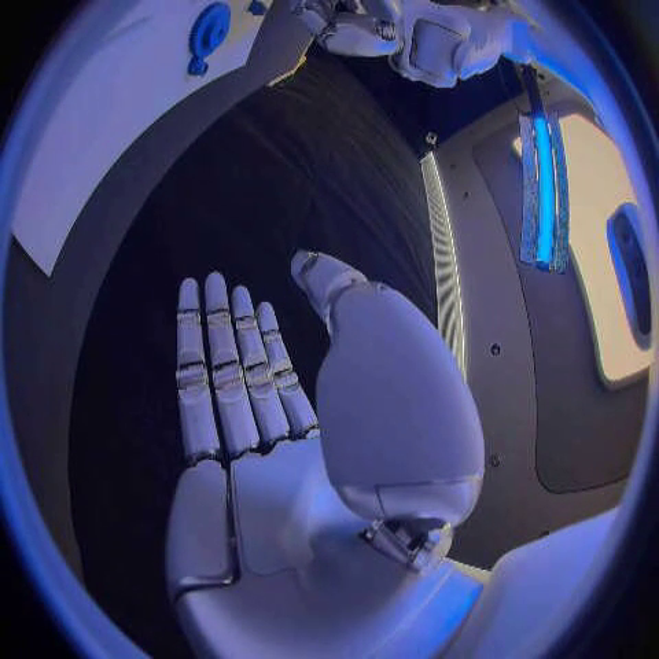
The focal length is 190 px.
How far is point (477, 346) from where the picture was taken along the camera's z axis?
1083 millimetres

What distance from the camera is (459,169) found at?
55.36 inches

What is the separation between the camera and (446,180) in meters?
1.529

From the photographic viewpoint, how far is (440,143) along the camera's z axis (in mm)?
1653

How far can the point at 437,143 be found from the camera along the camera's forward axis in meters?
1.666

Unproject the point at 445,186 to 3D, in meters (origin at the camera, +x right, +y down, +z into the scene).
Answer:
(1.316, -1.250, 1.539)

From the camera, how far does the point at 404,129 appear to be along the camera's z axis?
163.0 centimetres

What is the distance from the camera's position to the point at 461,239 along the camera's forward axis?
1.322 meters

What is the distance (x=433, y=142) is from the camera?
65.71 inches

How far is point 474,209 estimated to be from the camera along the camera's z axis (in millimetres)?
1244

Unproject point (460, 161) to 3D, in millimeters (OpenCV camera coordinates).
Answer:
(1503, -1489, 1398)

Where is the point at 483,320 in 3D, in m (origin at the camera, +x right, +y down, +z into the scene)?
(1.180, -0.052, 1.077)
